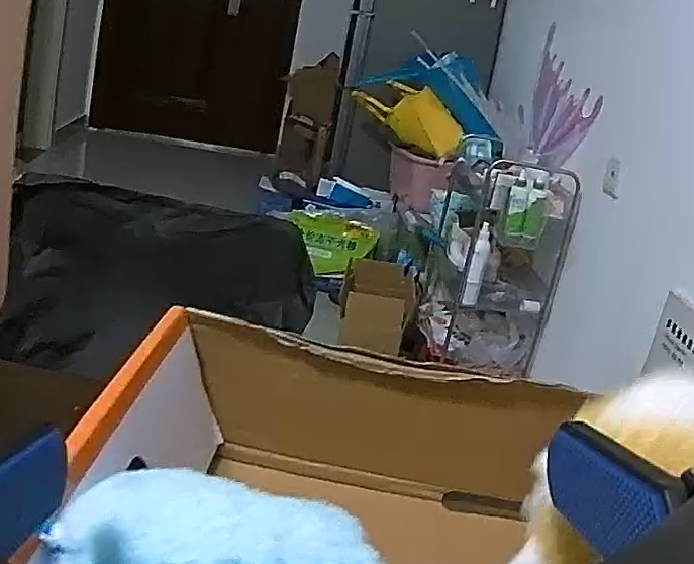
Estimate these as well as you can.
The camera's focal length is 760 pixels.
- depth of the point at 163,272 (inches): 41
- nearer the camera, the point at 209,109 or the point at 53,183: point at 53,183
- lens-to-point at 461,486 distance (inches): 14
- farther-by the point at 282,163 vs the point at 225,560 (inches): 166
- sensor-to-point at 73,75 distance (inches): 156
